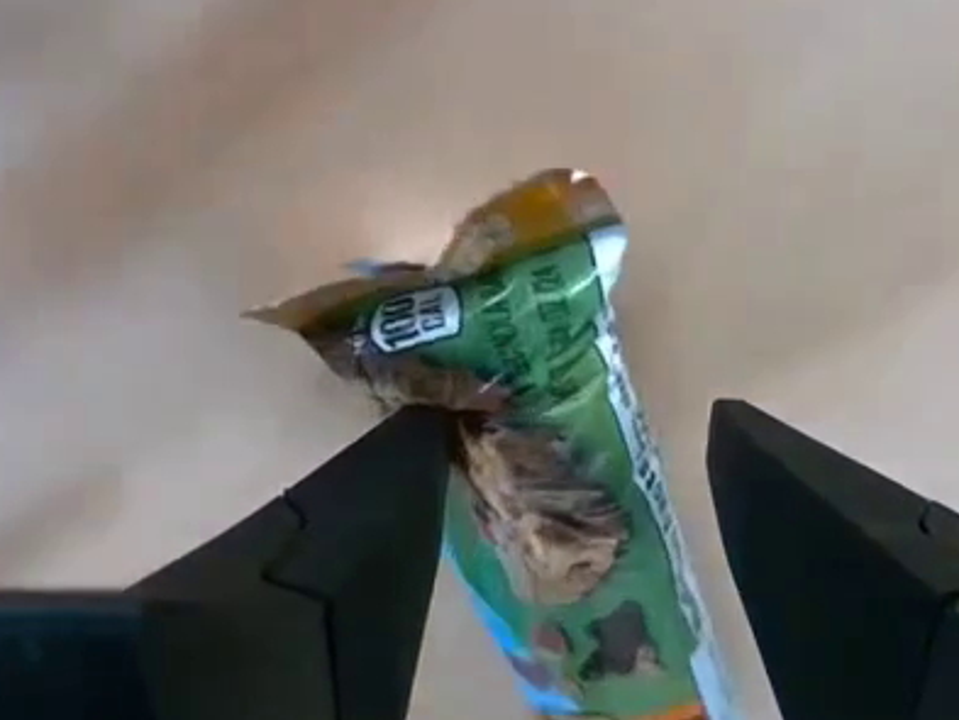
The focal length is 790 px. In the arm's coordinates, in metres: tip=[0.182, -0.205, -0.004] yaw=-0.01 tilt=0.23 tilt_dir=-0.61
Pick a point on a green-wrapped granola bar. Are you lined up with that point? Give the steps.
Green-wrapped granola bar: at (550, 442)
Where the gripper would land: (590, 440)
Error right in the image ≈ -0.007 m
Error up in the image ≈ 0.004 m
Image right, in the arm's axes = (cos(yaw), sin(yaw)) = (cos(-0.01), sin(-0.01)) = (1.000, -0.010)
Image up, in the arm's axes = (-sin(yaw), cos(yaw)) = (0.010, 1.000)
Move = error right * image right + error up * image up = -0.007 * (1.000, -0.010) + 0.004 * (0.010, 1.000) = (-0.007, 0.004) m
New position = tip + move = (0.182, -0.205) + (-0.007, 0.004) = (0.175, -0.201) m
Length of the move = sqrt((-0.007)^2 + 0.004^2) = 0.008 m
Lined up (within 0.02 m)? 0.008 < 0.02, so yes
